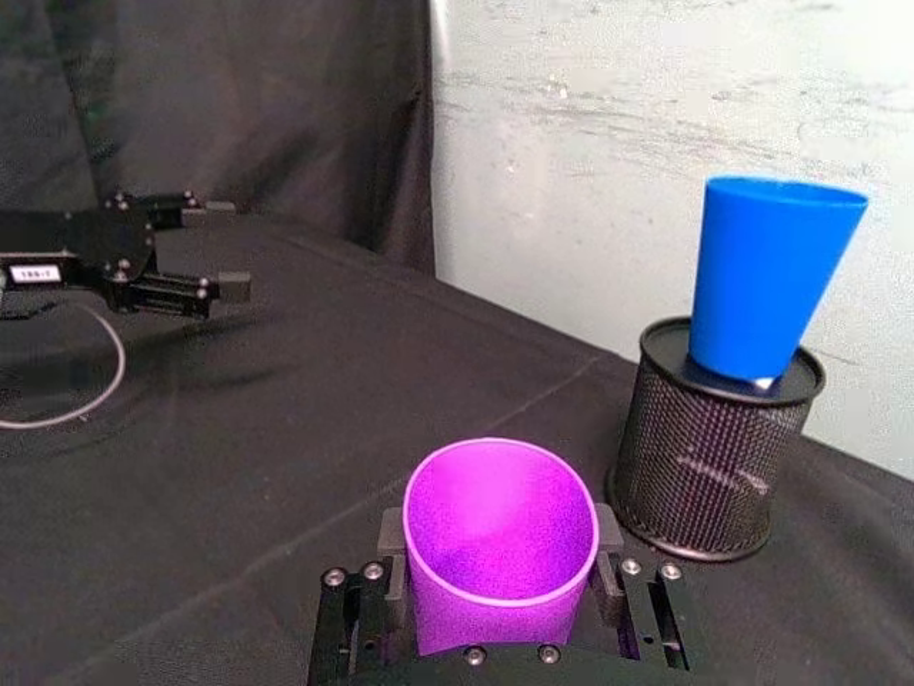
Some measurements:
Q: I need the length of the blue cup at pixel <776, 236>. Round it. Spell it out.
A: four inches
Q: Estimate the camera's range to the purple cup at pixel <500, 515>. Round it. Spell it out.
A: seven inches
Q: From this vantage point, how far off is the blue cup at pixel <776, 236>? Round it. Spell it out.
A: nine inches
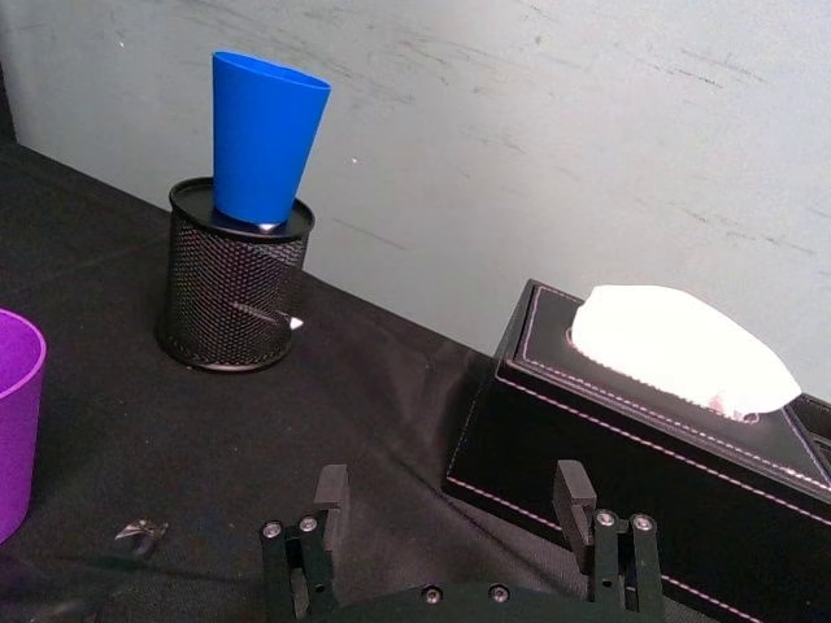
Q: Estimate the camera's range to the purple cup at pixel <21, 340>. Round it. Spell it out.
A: eight inches
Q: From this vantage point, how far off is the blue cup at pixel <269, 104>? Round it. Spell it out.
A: ten inches
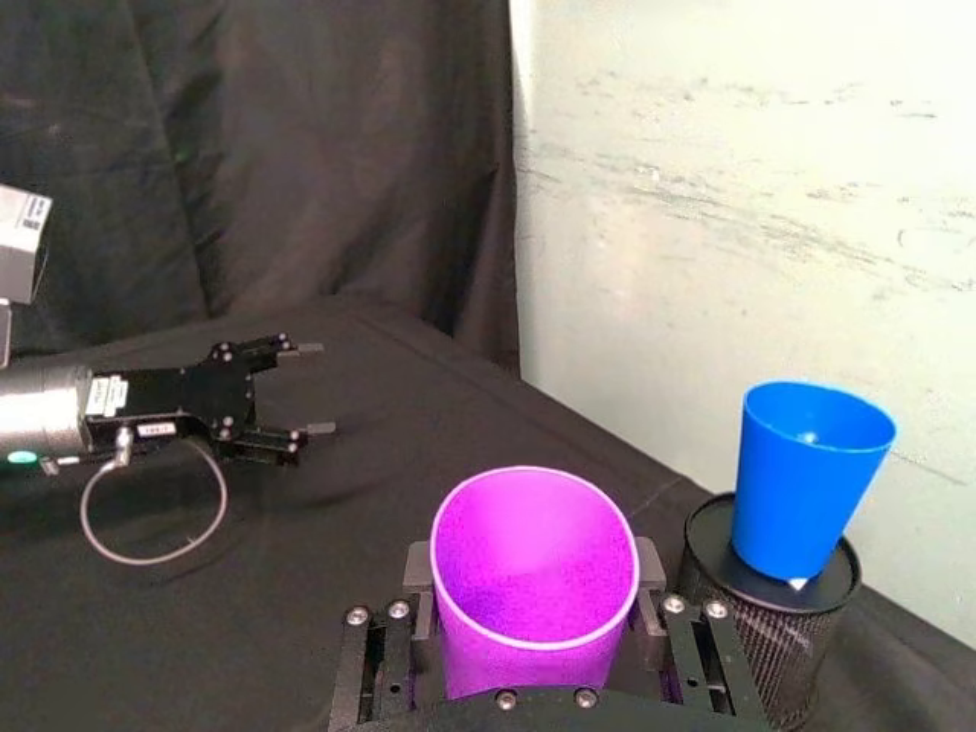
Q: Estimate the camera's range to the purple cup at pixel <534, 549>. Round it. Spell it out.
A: seven inches
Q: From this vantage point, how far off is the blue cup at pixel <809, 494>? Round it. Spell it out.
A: ten inches
